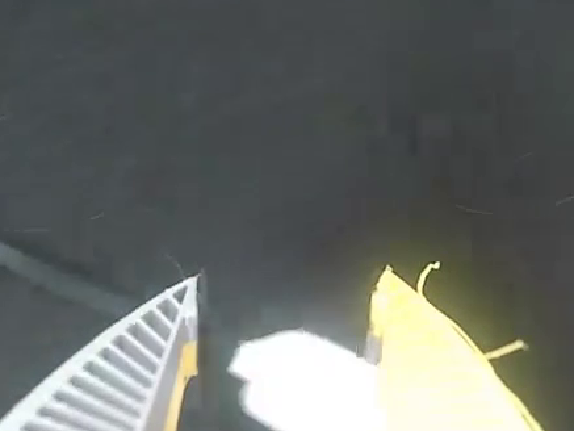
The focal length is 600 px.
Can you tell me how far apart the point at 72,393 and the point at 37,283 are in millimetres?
99

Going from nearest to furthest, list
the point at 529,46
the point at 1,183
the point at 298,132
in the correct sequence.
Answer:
the point at 1,183
the point at 298,132
the point at 529,46

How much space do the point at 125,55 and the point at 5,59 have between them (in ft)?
0.118

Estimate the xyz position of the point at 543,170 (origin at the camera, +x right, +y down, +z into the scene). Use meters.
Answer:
(0.092, -0.016, 0.220)

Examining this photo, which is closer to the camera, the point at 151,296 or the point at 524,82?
the point at 151,296

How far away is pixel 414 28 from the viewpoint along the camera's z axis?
0.212m

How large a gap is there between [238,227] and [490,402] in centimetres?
11.8

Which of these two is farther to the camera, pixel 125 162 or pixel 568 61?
pixel 568 61

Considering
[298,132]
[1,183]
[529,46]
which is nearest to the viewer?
[1,183]

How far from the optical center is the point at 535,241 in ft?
0.712

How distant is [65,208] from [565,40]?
18.7 centimetres

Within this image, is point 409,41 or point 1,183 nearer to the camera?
point 1,183

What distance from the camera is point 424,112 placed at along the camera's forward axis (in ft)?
0.693

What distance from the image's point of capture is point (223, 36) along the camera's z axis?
0.197 metres

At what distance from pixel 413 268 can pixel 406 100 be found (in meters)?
0.058

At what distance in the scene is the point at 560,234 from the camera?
219 mm

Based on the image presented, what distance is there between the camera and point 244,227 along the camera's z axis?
0.195 m

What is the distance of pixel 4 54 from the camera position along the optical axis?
18.2 cm

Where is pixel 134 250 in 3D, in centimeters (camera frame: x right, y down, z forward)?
(-4.8, 1.1, 18.7)

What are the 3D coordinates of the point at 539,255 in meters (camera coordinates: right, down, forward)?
(0.090, 0.014, 0.217)

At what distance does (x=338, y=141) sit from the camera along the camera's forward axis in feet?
0.669

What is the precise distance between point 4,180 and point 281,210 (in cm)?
8.7

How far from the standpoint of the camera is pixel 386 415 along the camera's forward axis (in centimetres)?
8.6
